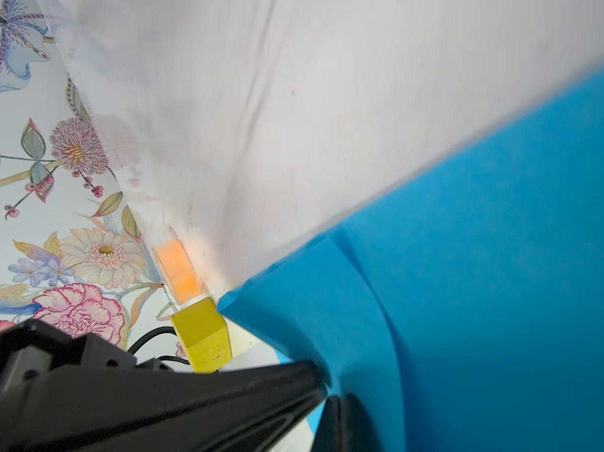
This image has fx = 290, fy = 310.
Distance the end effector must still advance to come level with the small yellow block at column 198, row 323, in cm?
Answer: 10.5
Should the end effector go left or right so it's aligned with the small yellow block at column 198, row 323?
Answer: left
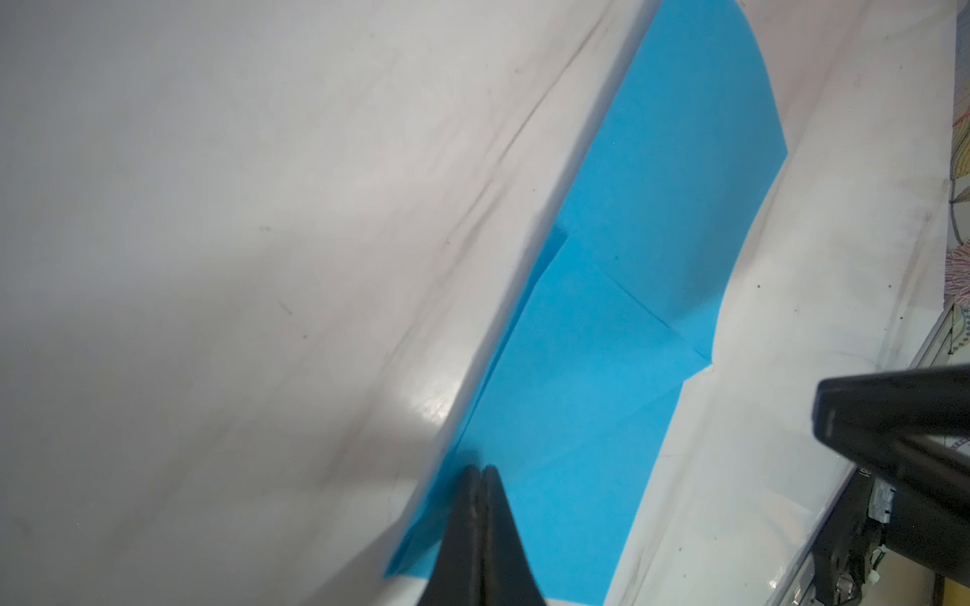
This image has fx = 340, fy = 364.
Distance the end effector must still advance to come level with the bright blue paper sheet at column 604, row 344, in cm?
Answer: 3.6
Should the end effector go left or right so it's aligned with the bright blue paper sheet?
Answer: right
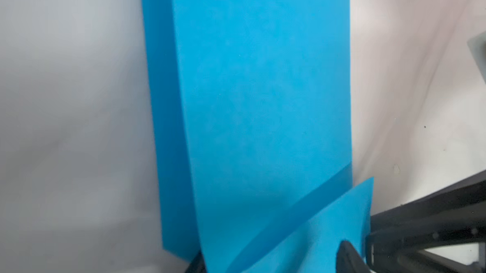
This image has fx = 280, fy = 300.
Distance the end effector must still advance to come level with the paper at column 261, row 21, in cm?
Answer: 3.1
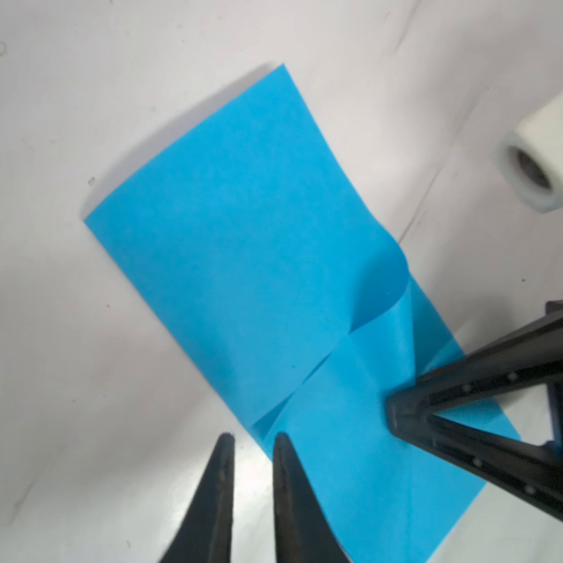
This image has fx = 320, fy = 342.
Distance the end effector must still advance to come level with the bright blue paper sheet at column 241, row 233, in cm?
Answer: 6.0
